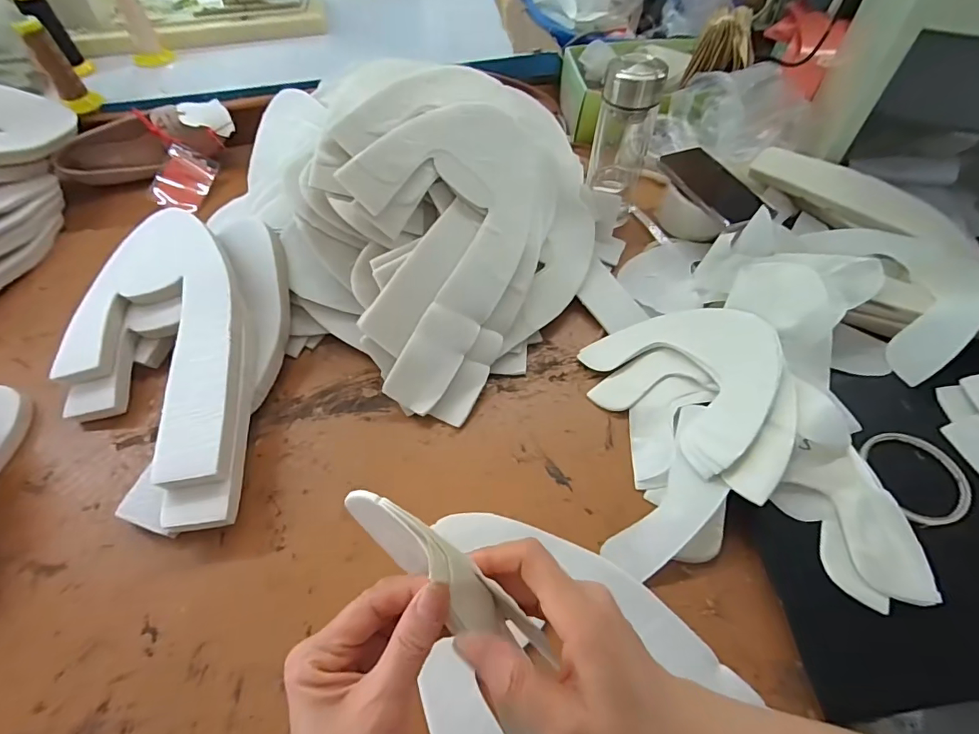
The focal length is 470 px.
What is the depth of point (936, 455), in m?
0.418
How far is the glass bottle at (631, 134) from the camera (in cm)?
58.7
